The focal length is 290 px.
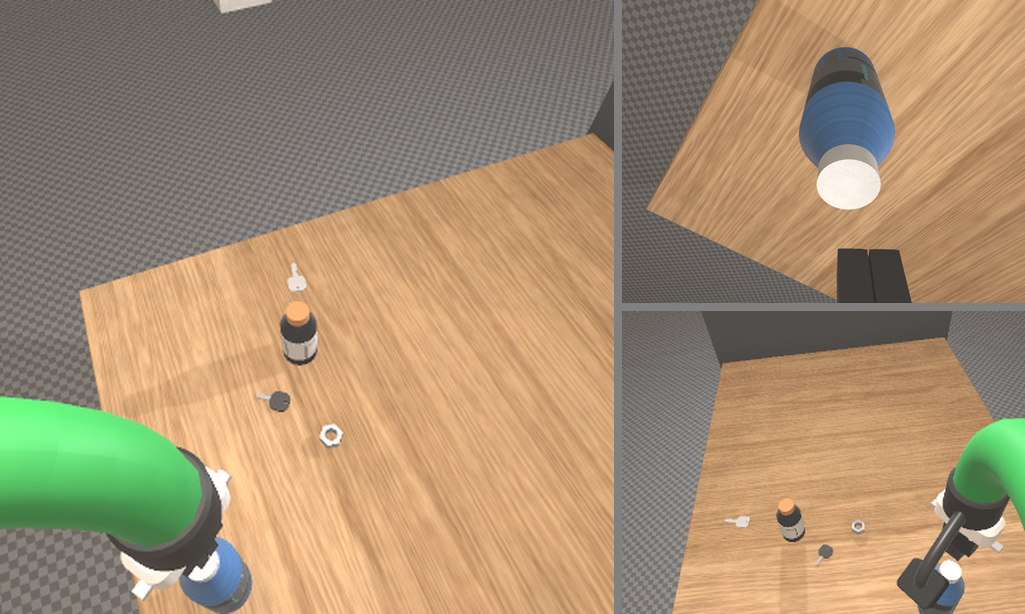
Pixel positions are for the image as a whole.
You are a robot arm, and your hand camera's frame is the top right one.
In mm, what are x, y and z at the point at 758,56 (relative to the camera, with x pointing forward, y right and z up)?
(257, -59, 85)

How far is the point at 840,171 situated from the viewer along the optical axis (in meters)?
0.13

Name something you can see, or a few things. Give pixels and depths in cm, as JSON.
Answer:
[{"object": "bottle", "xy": [846, 128], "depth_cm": 14.6}]

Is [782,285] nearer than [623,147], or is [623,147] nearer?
[623,147]

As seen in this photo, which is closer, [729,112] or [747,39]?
[747,39]

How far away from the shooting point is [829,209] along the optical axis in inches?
13.88

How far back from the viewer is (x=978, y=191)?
0.33 m

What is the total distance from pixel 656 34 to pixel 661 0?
0.14m

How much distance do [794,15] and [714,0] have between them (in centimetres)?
103.7

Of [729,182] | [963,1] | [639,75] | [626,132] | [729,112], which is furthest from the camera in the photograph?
[626,132]

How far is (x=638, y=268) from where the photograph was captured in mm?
2012

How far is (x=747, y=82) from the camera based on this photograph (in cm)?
27.1

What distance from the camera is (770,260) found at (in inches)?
16.18

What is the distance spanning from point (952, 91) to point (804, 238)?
25.3cm

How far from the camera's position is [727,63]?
0.859ft

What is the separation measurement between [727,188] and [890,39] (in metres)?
0.24

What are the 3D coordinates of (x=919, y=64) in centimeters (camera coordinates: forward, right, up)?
(25.4, 8.5, 7.7)

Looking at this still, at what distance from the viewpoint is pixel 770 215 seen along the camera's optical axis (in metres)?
0.36
